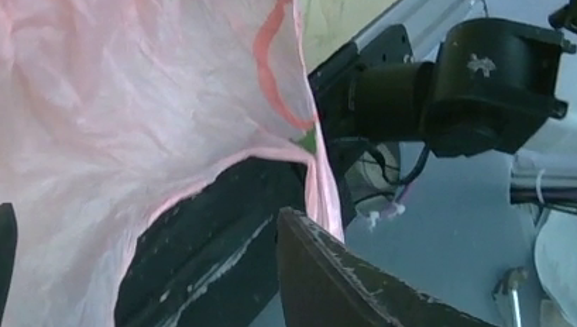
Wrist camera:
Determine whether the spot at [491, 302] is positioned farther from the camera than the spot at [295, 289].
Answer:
Yes.
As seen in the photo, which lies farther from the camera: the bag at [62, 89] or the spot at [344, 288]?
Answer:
The bag at [62, 89].
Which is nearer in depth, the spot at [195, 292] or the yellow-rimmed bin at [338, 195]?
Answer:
Not visible.
